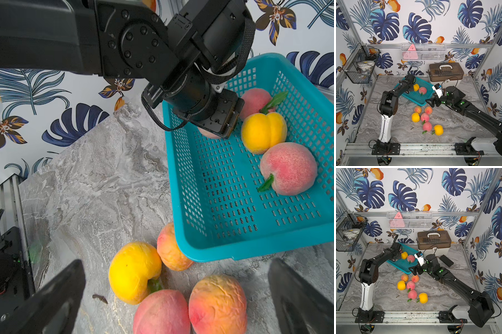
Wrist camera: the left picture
The orange-pink peach at (x=217, y=303) — left of the gripper or not? Reply YES or NO.
NO
